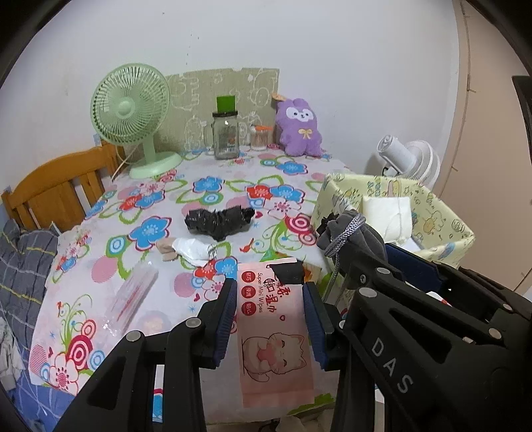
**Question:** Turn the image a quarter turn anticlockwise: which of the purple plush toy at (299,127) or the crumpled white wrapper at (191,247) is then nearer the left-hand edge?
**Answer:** the purple plush toy

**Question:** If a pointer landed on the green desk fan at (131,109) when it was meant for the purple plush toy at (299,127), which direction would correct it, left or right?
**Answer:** right

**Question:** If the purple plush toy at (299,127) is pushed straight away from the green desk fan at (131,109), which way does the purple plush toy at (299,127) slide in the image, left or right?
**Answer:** right

